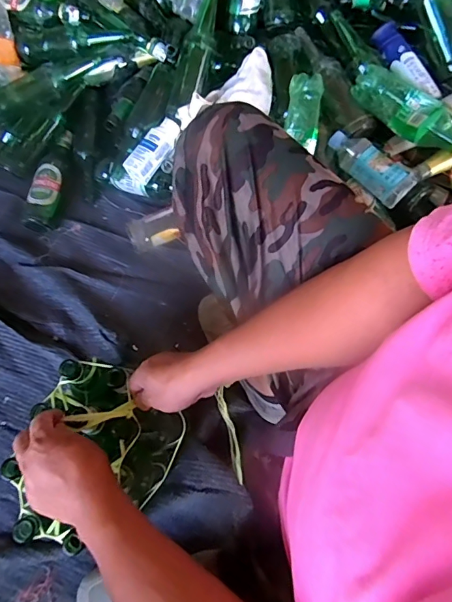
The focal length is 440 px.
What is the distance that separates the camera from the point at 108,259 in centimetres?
91.0

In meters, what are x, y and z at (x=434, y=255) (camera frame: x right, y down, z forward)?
(0.153, -0.034, 0.333)

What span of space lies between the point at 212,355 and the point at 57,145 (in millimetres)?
693

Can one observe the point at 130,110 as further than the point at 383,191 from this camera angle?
Yes

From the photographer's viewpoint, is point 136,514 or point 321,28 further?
point 321,28

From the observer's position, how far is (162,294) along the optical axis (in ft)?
2.95

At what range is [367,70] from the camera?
2.554 ft

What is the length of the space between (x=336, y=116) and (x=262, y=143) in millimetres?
500

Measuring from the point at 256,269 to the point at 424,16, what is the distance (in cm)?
68.0

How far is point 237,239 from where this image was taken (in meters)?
0.47

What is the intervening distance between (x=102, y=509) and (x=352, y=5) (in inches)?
37.28

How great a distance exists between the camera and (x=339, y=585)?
0.937 feet

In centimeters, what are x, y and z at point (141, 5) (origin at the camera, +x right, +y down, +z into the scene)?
(-17.3, -60.8, 85.7)

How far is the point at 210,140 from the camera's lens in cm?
44.7

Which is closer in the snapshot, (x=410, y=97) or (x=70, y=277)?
(x=410, y=97)

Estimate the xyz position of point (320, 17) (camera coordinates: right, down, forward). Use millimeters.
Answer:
(190, -571, 859)

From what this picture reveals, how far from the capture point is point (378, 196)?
32.24 inches

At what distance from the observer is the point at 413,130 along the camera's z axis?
0.77m

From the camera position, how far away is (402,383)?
0.30 m

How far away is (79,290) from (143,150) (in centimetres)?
30.6

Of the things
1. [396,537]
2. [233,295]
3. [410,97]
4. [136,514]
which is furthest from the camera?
[410,97]

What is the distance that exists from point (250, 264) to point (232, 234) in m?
0.04

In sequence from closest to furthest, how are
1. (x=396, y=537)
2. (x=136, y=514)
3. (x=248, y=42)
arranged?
1. (x=396, y=537)
2. (x=136, y=514)
3. (x=248, y=42)
